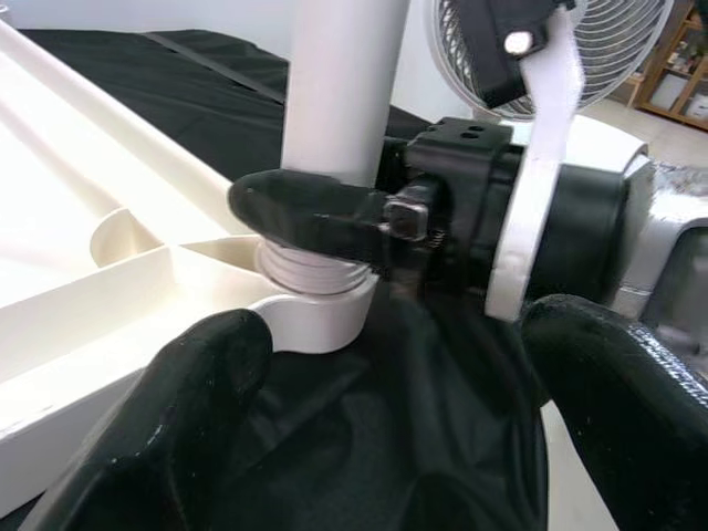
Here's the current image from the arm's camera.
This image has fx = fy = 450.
### How far from the camera would you say the spot at (122, 409) is in centimeters? Answer in a sentence.
It's roughly 6.2 cm from the lens.

### How far from the camera would you say the held leg @ (344, 79) is in centimeters? Answer in a sentence.
It's roughly 13.3 cm from the lens.

### How far from the camera would you say the spot at (336, 74) is in centimeters? Answer in a sentence.
It's roughly 13.3 cm from the lens.

### How far from the camera would you say the spot at (215, 60) is in centimeters? Answer in a sentence.
It's roughly 44.4 cm from the lens.

